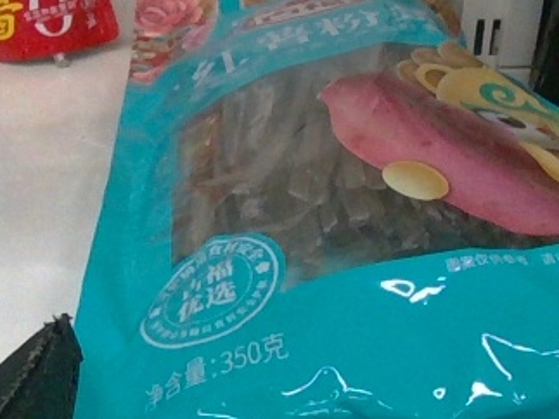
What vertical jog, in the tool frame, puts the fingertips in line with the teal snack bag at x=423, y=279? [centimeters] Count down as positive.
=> 3.5
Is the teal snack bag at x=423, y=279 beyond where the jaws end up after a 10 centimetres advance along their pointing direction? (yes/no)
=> no
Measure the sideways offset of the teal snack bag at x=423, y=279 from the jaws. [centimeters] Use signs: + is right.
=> 2.2
